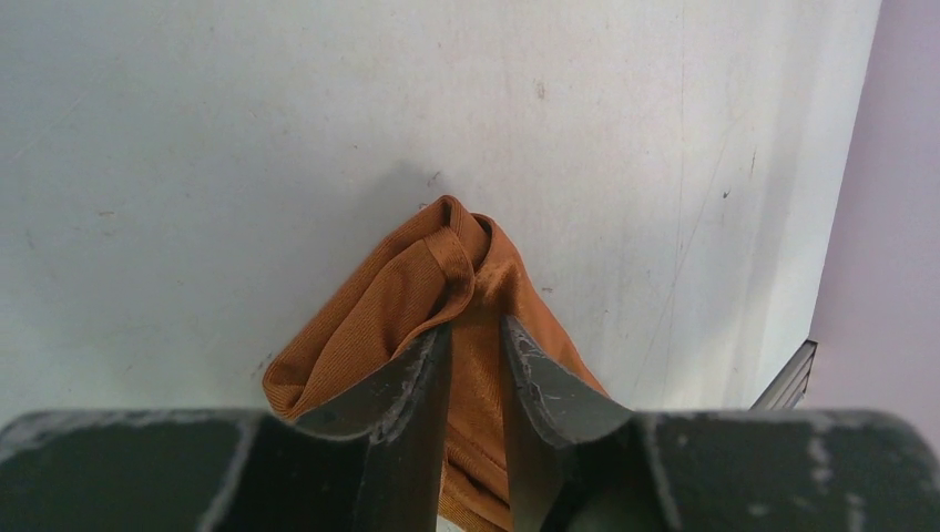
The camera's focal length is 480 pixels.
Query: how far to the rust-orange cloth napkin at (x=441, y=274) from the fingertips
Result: About 26 millimeters.
